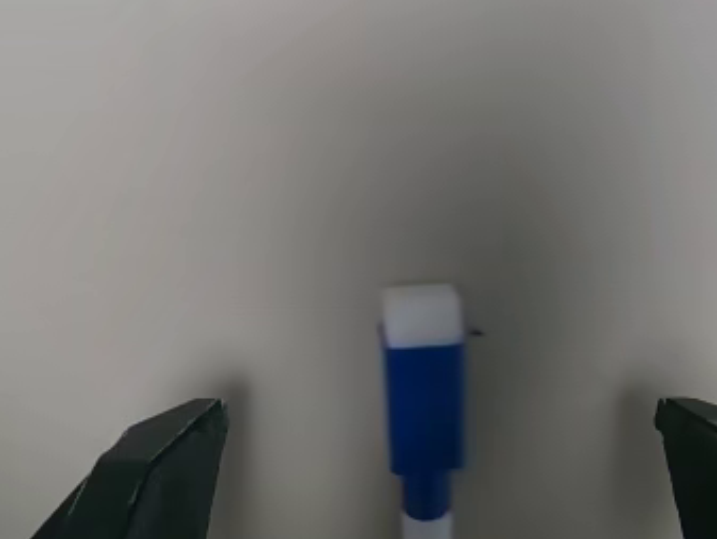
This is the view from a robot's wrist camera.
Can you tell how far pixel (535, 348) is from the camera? Approx. 140 millimetres
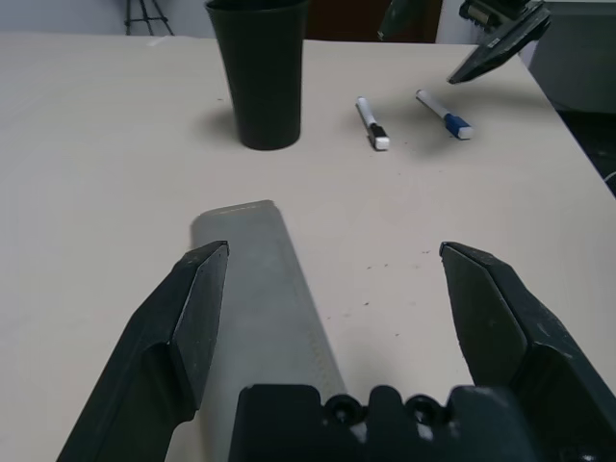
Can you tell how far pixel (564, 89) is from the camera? Approx. 1460 millimetres
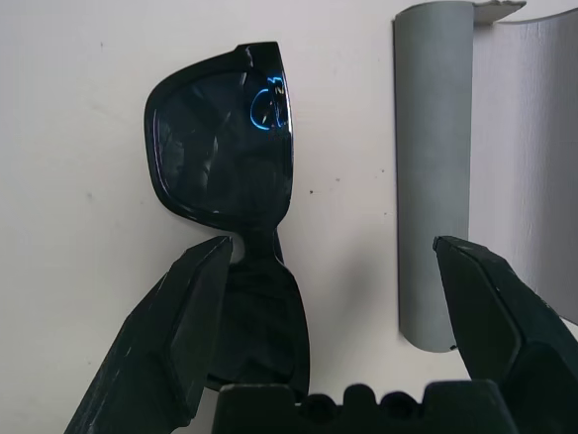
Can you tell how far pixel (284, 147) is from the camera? Approx. 140 millimetres
